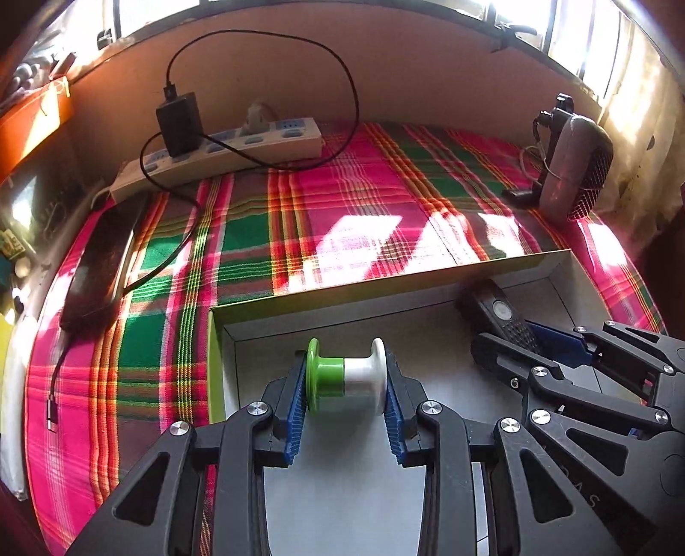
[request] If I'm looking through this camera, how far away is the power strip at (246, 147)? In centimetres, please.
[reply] About 22.6cm.
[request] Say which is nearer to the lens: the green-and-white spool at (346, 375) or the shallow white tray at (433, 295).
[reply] The green-and-white spool is nearer the lens.
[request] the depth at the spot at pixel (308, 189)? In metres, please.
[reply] About 0.218m.
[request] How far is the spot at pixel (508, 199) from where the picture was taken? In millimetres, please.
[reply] 240mm.
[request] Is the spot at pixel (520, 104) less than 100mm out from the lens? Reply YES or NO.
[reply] NO.
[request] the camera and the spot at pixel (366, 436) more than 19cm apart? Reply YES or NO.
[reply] NO.
